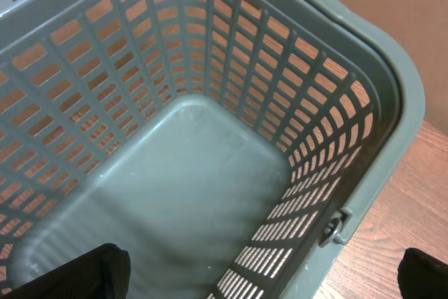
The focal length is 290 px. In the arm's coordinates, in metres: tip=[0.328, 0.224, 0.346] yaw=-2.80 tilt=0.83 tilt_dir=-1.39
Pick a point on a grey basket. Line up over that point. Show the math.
Grey basket: pixel (198, 124)
Where the gripper would land: (218, 265)
Gap right in the picture ≈ -0.044 m
Gap up in the picture ≈ 0.214 m
Picture right, in the arm's axes = (cos(yaw), sin(yaw)) = (cos(-2.80), sin(-2.80)) = (-0.942, -0.335)
Picture up, in the arm's axes = (-sin(yaw), cos(yaw)) = (0.335, -0.942)
Move = gap right × picture right + gap up × picture up = -0.044 × (-0.942, -0.335) + 0.214 × (0.335, -0.942) = (0.113, -0.187) m
New position = tip + move = (0.328, 0.224) + (0.113, -0.187) = (0.441, 0.037) m
Distance to move = √(0.113² + (-0.187)²) = 0.218 m
Lined up before the move (within 0.02 m)? 0.218 ≥ 0.02, so no
